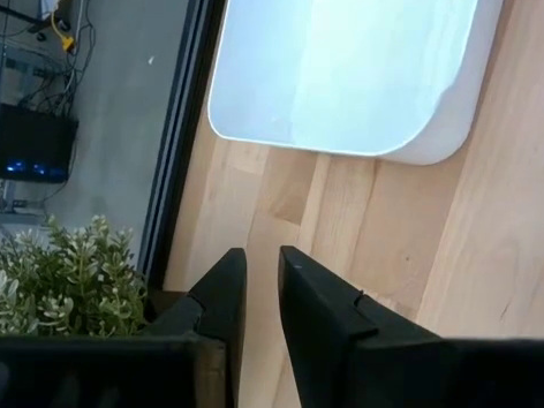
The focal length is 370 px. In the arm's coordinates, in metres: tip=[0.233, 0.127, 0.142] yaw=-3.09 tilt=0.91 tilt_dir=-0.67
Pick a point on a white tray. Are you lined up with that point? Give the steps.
White tray: at (357, 74)
Where the gripper would land if lowered straight down: (423, 273)
Offset right in the picture ≈ -0.027 m
Offset up in the picture ≈ 0.137 m
Picture right, in the arm's axes = (cos(yaw), sin(yaw)) = (cos(-3.09), sin(-3.09)) = (-0.999, -0.052)
Picture up, in the arm's axes = (-sin(yaw), cos(yaw)) = (0.052, -0.999)
Move = offset right × picture right + offset up × picture up = -0.027 × (-0.999, -0.052) + 0.137 × (0.052, -0.999) = (0.034, -0.135) m
Target = tip + move = (0.233, 0.127) + (0.034, -0.135) = (0.267, -0.008) m
Length of the move = √(0.034² + (-0.135)²) = 0.139 m
Lined up (within 0.02 m)? 0.139 ≥ 0.02, so no
